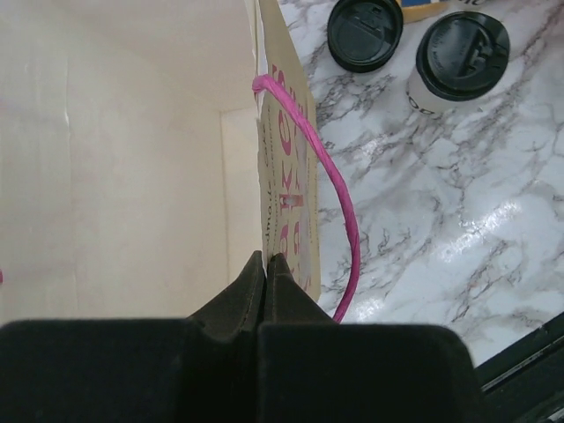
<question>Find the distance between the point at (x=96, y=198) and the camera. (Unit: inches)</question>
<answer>10.9 in</answer>
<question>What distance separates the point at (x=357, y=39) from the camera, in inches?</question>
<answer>17.2 in</answer>
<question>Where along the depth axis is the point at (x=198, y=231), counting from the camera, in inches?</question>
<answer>15.4 in</answer>
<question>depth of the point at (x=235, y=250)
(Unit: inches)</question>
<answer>17.9 in</answer>
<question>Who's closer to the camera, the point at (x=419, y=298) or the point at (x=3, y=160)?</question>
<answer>The point at (x=3, y=160)</answer>
